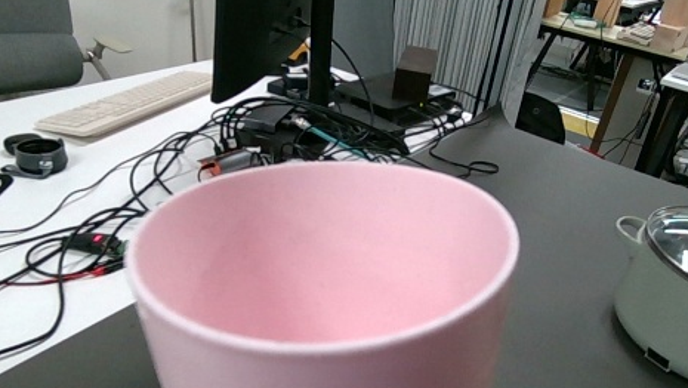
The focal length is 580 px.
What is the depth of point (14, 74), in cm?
178.4
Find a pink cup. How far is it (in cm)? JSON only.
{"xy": [321, 302], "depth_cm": 14.7}
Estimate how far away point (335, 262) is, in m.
0.143
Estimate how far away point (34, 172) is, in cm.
91.0
